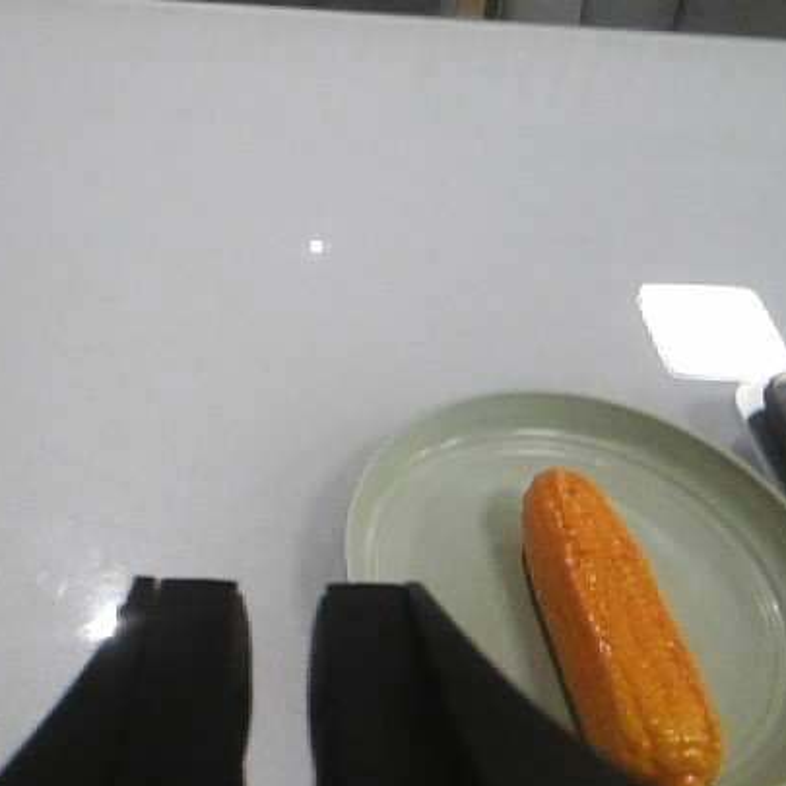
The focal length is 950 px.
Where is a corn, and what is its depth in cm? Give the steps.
Pixel: (631, 678)
Endpoints: (557, 661), (671, 615)
Size in the image = √((671 - 557)² + (661 - 615)²) = 123 px
True size ≈ 4.3 cm
Depth = focal length · true size / size in the image = 950 · 4.3 / 123 = 33.2 cm
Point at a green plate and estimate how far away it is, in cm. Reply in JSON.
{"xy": [753, 590], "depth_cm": 39.9}
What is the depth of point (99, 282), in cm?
51.6
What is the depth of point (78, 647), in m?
0.369
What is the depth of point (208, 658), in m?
0.096
